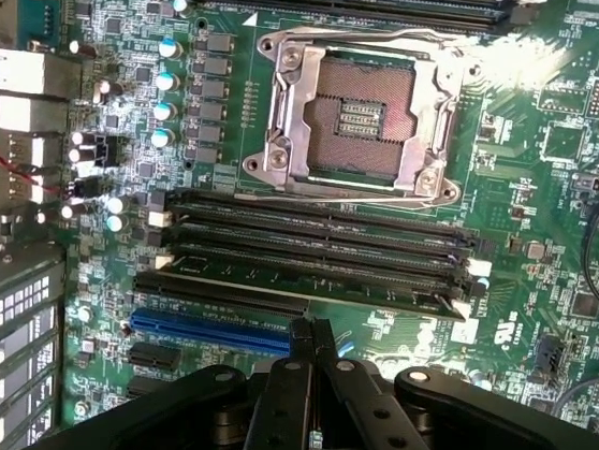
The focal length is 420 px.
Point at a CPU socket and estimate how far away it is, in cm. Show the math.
Pixel: (358, 119)
Endpoints: (269, 113), (453, 120)
Span in pixels = sqrt((453 - 269)^2 + (120 - 113)^2) = 184 px
Actual span: about 8.2 cm
Depth = focal length * actual span / span in pixels = 420 * 8.2 / 184 = 18.7 cm
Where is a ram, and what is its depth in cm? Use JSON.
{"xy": [307, 271], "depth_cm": 20.7}
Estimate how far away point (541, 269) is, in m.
0.198
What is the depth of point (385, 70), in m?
0.189
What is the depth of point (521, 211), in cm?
19.4
